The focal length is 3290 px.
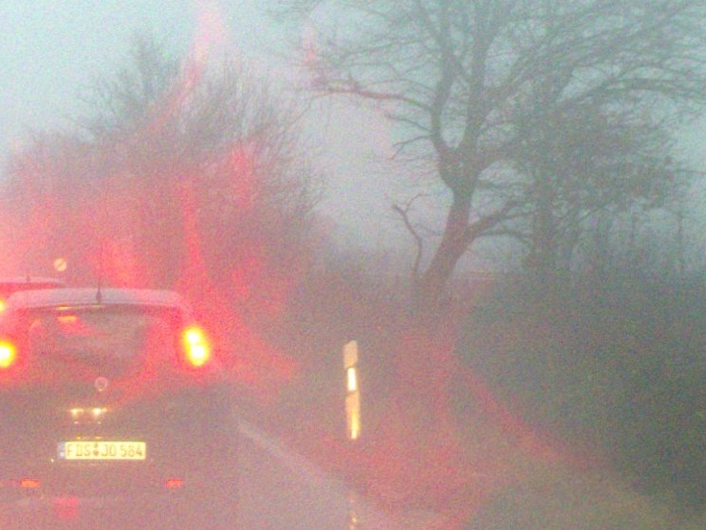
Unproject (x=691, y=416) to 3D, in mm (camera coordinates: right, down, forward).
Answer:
(3268, 1456, 32135)

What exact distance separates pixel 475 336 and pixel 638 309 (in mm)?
8935

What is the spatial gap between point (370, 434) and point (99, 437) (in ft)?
34.9

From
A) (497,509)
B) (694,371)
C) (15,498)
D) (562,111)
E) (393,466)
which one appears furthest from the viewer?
(562,111)

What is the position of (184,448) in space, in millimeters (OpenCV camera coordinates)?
(-954, 1035, 18693)

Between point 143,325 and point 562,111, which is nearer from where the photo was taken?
point 143,325

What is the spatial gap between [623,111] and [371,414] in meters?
23.9

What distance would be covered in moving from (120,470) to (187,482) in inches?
15.2

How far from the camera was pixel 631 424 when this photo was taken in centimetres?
3245

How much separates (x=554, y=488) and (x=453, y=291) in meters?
6.58

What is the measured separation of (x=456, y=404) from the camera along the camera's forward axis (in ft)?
95.4

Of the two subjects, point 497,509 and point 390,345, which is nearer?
point 497,509

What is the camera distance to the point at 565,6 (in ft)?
169

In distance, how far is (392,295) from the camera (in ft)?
95.7

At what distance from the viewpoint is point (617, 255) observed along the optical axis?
39.7 meters

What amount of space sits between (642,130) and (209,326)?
107 ft

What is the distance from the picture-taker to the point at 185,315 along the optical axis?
18676 mm

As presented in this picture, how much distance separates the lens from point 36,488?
18550mm

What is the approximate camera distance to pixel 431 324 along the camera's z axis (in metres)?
29.3

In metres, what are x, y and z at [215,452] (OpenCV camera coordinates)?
(-0.78, 1.05, 18.64)

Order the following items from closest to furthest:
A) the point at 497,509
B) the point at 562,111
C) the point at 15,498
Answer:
the point at 15,498 → the point at 497,509 → the point at 562,111

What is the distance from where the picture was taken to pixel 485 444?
25678 millimetres

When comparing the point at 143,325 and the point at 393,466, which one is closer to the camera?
the point at 143,325
